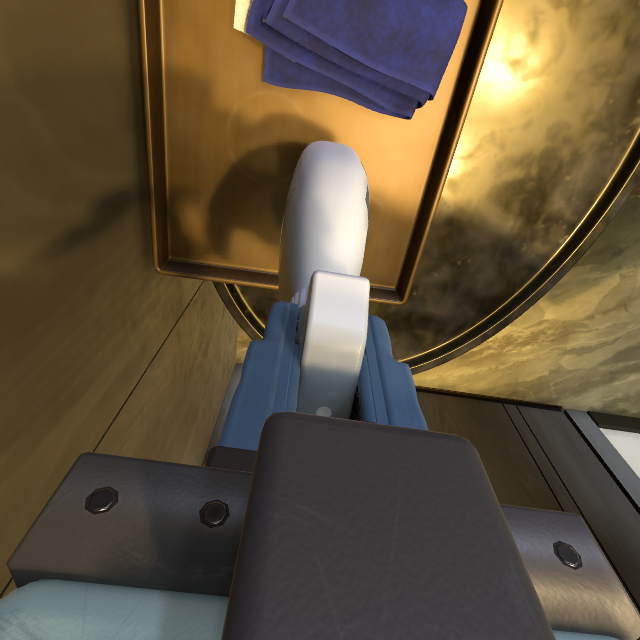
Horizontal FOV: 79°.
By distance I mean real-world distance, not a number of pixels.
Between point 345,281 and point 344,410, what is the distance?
4.1 cm

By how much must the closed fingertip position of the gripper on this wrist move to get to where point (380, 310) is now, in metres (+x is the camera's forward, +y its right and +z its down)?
(0.280, 0.067, -0.018)

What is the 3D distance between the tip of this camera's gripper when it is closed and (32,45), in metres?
0.206

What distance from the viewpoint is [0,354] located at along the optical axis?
0.202m

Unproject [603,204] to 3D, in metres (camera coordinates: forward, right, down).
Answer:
(0.372, 0.272, -0.111)

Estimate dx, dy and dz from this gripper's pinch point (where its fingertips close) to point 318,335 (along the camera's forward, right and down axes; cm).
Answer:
(-4.3, -0.2, -0.3)

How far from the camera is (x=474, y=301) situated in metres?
0.431

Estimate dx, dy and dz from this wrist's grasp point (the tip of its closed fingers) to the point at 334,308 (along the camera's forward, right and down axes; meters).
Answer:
(-0.040, 0.003, -0.011)

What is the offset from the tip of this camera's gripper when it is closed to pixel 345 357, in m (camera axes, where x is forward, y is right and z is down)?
(-0.041, 0.006, 0.004)

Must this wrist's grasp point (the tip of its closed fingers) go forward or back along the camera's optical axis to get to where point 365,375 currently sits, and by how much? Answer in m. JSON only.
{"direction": "back", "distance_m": 0.039}

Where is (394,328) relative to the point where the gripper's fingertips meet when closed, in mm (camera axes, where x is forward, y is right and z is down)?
(292, 85, 3)

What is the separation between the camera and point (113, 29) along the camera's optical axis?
0.857 ft

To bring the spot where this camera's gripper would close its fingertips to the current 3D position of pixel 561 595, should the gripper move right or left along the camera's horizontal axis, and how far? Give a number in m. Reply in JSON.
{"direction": "right", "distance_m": 0.037}

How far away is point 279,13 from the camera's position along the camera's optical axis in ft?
0.904

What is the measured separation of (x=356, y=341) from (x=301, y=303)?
48 millimetres

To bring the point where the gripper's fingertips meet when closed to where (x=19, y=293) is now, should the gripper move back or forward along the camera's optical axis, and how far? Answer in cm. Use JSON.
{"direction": "forward", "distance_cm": 5.2}

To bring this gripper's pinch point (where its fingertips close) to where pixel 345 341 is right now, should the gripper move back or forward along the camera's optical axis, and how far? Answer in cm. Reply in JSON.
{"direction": "back", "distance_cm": 4.2}

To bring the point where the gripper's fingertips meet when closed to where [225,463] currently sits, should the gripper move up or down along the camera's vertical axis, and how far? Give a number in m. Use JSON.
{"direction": "down", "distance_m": 0.023}

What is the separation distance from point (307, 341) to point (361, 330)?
0.054 feet

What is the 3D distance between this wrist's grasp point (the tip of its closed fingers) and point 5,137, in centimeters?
18.0
